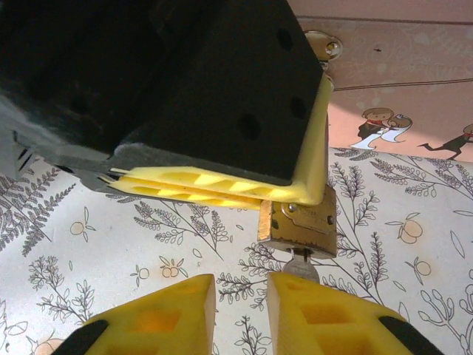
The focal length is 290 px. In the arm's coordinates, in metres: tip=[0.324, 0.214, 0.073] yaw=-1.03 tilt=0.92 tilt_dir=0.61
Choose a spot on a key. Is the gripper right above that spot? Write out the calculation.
Key: pixel (299, 269)
Going straight down, the gripper lands at: (251, 301)
Offset right in the image ≈ 0.019 m
Offset up in the image ≈ 0.006 m
Image right, in the arm's axes = (cos(yaw), sin(yaw)) = (cos(-1.03), sin(-1.03)) = (0.515, -0.857)
Image up, in the arm's axes = (-sin(yaw), cos(yaw)) = (0.857, 0.515)
Move = offset right × image right + offset up × image up = 0.019 × (0.515, -0.857) + 0.006 × (0.857, 0.515) = (0.015, -0.013) m
New position = tip + move = (0.324, 0.214) + (0.015, -0.013) = (0.339, 0.201) m
Distance to move = √(0.015² + (-0.013)²) = 0.01985 m
Lined up (within 0.02 m)? 0.01985 < 0.02, so yes
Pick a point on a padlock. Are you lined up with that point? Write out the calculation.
Padlock: pixel (299, 225)
Going straight down, the gripper lands at: (251, 301)
Offset right in the image ≈ 0.019 m
Offset up in the image ≈ 0.019 m
Image right, in the arm's axes = (cos(yaw), sin(yaw)) = (cos(-1.03), sin(-1.03)) = (0.515, -0.857)
Image up, in the arm's axes = (-sin(yaw), cos(yaw)) = (0.857, 0.515)
Move = offset right × image right + offset up × image up = 0.019 × (0.515, -0.857) + 0.019 × (0.857, 0.515) = (0.026, -0.006) m
New position = tip + move = (0.324, 0.214) + (0.026, -0.006) = (0.350, 0.208) m
Distance to move = √(0.026² + (-0.006)²) = 0.027 m
Lined up (within 0.02 m)? 0.027 ≥ 0.02, so no
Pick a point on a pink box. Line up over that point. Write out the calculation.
Pink box: pixel (399, 66)
Going straight down, the gripper lands at: (251, 301)
Offset right in the image ≈ 0.070 m
Offset up in the image ≈ 0.087 m
Image right, in the arm's axes = (cos(yaw), sin(yaw)) = (cos(-1.03), sin(-1.03)) = (0.515, -0.857)
Image up, in the arm's axes = (-sin(yaw), cos(yaw)) = (0.857, 0.515)
Move = offset right × image right + offset up × image up = 0.070 × (0.515, -0.857) + 0.087 × (0.857, 0.515) = (0.111, -0.015) m
New position = tip + move = (0.324, 0.214) + (0.111, -0.015) = (0.435, 0.199) m
Distance to move = √(0.111² + (-0.015)²) = 0.112 m
Lined up before moving (within 0.02 m)? 0.112 ≥ 0.02, so no
